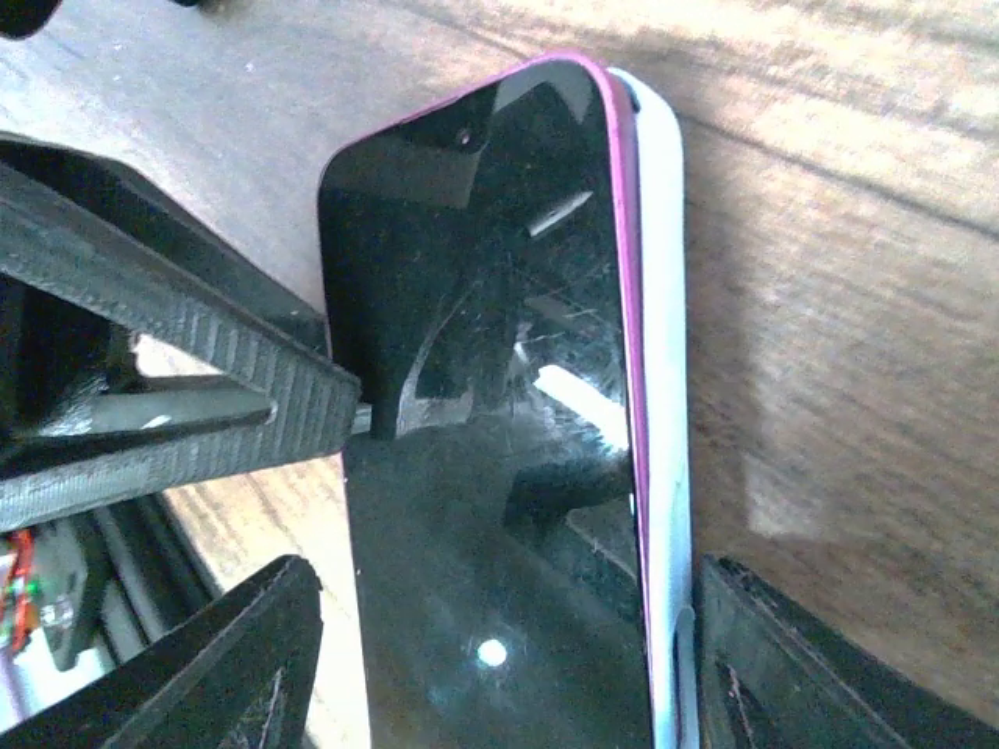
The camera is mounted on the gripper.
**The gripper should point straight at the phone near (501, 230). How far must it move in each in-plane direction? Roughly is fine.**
0in to the left; 2in up

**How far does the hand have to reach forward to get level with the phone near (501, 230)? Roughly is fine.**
~1in

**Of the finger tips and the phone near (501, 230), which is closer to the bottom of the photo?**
the finger tips

